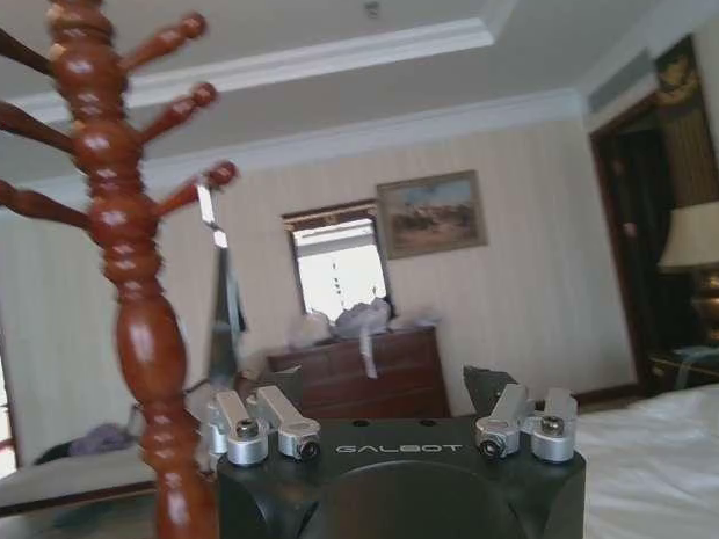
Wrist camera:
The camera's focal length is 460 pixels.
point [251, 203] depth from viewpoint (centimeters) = 368
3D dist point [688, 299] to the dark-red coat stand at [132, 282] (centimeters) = 383
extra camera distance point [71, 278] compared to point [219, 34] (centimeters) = 130
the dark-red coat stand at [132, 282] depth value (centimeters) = 55
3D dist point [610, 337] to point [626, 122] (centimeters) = 165
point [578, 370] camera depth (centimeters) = 363
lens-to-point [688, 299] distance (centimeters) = 329
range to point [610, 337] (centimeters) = 364
